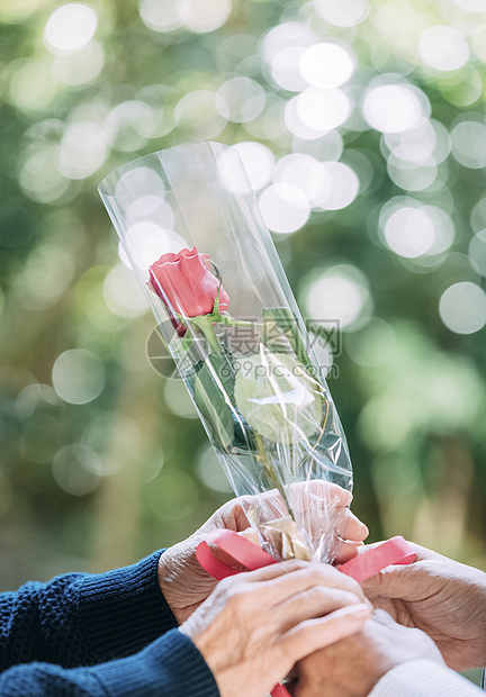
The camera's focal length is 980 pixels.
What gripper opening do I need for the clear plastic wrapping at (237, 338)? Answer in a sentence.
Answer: For the clear plastic wrapping at (237, 338), the width is 10.7 cm.
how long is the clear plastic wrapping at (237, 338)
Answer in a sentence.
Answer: Judging from the image, the clear plastic wrapping at (237, 338) is about 35.7 cm long.
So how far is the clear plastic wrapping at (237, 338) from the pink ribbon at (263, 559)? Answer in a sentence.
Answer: A straight line from the clear plastic wrapping at (237, 338) to the pink ribbon at (263, 559) would be 17.8 cm long.
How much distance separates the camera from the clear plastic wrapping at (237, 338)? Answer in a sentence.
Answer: The clear plastic wrapping at (237, 338) is at a depth of 79.2 cm.
